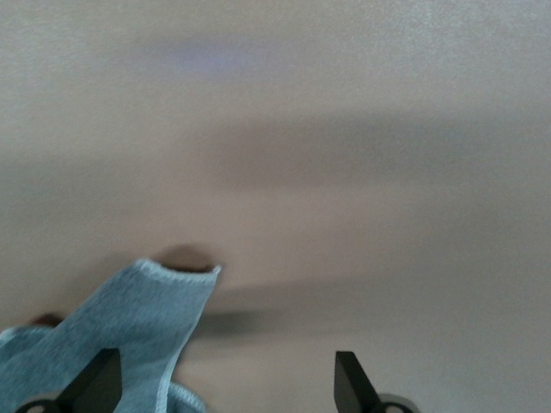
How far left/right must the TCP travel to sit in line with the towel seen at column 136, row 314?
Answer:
Left: 4.2 centimetres.
